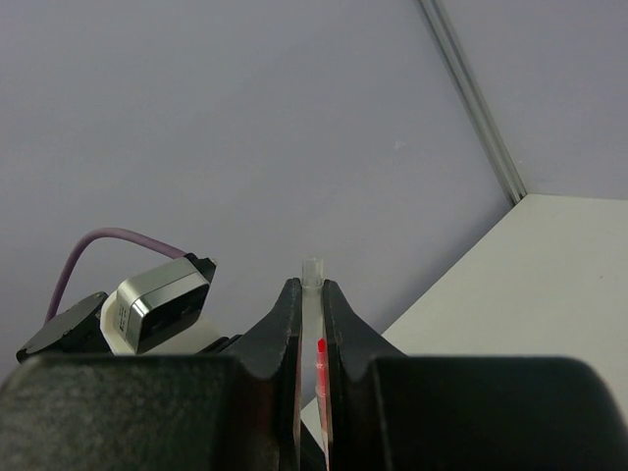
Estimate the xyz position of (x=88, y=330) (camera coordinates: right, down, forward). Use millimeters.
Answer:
(-143, 57, 238)

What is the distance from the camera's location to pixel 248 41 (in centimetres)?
62.6

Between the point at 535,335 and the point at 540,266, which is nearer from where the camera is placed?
the point at 535,335

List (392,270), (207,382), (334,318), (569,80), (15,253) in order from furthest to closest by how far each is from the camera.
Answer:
(392,270) → (569,80) → (15,253) → (334,318) → (207,382)

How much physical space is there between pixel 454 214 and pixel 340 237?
0.276m

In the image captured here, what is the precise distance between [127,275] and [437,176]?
0.616 metres

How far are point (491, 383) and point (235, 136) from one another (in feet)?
2.148

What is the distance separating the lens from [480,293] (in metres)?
0.702

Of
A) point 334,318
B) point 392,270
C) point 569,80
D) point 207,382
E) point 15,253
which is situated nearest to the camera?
point 207,382

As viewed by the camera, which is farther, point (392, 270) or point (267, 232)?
point (392, 270)

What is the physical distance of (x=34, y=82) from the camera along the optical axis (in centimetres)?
53.4

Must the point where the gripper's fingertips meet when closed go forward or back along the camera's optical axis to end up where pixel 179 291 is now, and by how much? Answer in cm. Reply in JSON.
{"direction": "forward", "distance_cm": 4.9}

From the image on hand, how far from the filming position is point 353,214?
74.5 cm

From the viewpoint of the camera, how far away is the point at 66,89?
548mm

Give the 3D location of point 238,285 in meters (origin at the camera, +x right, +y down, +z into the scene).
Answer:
(-0.141, 0.081, 0.684)

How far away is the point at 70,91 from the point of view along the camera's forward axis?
1.804 feet

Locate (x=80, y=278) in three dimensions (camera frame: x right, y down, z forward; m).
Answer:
(-0.368, 0.060, 0.591)

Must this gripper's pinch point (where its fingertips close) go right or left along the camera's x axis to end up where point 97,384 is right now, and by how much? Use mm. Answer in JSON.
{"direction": "left", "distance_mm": 17}

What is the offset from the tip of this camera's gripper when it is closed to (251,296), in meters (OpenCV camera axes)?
(-0.118, 0.084, 0.547)

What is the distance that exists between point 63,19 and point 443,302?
768 millimetres

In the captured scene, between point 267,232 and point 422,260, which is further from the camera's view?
point 422,260

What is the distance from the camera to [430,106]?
30.25 inches

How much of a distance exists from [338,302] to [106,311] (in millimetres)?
142

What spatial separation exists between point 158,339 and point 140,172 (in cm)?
46.3

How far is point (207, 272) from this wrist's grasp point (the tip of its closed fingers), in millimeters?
97

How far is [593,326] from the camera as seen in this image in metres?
0.529

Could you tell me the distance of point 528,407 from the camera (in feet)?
0.103
